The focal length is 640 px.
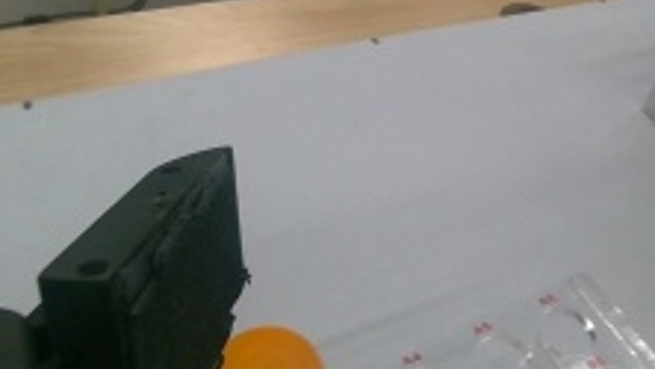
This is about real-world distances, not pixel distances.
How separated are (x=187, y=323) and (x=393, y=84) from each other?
0.311m

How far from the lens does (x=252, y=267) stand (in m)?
0.280

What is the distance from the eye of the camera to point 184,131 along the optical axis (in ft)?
1.108

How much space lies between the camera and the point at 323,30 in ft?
1.477

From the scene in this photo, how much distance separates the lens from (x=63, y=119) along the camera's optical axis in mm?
337

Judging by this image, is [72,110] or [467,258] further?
[72,110]

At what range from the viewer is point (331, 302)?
0.270m

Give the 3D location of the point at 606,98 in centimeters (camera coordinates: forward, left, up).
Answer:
(38.5, -17.6, 5.4)

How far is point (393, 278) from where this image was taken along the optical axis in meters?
0.280

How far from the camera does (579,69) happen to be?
1.329 ft

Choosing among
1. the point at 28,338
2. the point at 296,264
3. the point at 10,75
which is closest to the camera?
the point at 28,338

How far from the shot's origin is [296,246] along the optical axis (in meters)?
0.289

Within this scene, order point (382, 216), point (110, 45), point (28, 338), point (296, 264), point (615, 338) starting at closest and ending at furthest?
point (28, 338), point (615, 338), point (296, 264), point (382, 216), point (110, 45)

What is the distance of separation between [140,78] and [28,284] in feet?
0.542

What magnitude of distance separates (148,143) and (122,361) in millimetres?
271

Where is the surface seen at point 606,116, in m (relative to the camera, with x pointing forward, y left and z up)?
(0.372, -0.170, 0.042)

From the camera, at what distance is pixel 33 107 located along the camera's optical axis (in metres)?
0.343

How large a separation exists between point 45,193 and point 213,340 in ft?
0.787

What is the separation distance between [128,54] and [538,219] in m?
0.268

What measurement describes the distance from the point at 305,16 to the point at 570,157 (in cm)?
21.8

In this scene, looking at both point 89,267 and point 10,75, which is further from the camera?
point 10,75

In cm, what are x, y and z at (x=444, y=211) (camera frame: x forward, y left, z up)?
(31.0, -5.8, -1.3)
